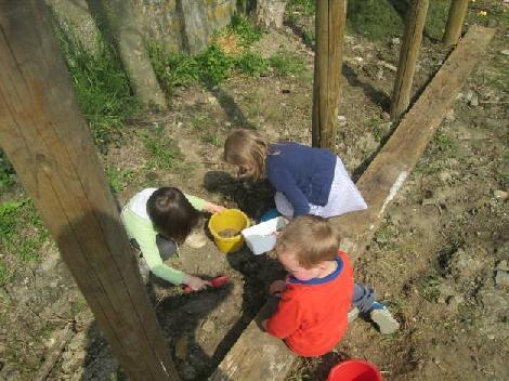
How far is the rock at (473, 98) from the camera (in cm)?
485.5
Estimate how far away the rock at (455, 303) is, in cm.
307.5
